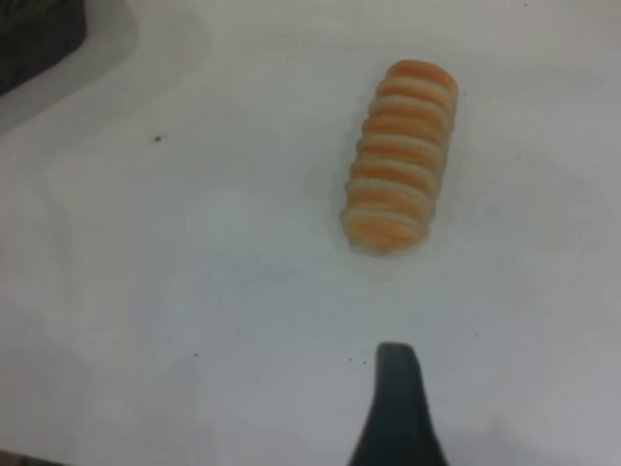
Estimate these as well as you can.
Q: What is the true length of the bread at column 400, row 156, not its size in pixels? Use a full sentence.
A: The estimate for the length of the bread at column 400, row 156 is 5.7 inches.
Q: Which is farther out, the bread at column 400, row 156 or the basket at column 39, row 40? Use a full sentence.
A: Of the two, the bread at column 400, row 156 and the basket at column 39, row 40, the farther is the basket.
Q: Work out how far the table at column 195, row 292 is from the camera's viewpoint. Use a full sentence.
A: The table at column 195, row 292 has a depth from the camera of 16.9 inches.
